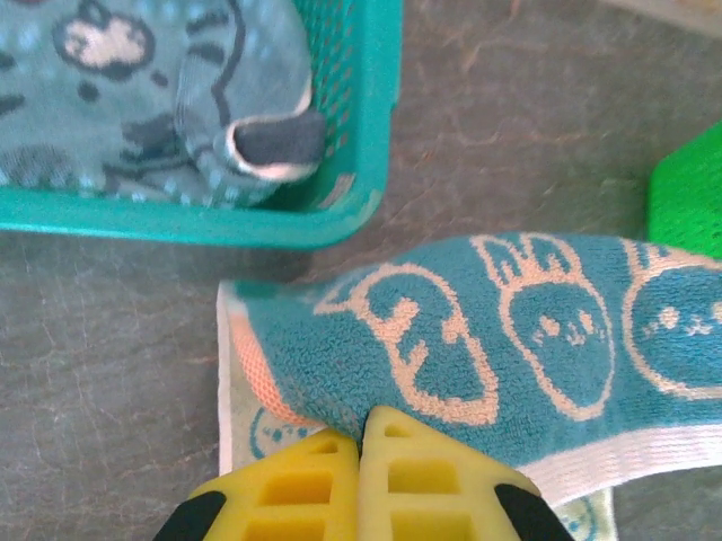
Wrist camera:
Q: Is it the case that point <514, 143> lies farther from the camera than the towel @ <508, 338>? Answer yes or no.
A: yes
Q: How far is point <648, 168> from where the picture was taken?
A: about 34.3 cm
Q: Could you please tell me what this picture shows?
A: A gripper with yellow fingers is at a patterned towel lying on a dark surface, with a basket holding another patterned cloth nearby.
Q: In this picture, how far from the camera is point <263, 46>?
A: about 23.2 cm
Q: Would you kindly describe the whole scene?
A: A patterned towel with cartoon-like outlines lies on a dark grey surface, with the gripper's two fingers at its near side. A plastic basket at the upper left holds another cloth with a cartoon animal design. Part of a bright green object is visible at the right edge.
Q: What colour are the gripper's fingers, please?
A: The gripper's fingers are yellow.
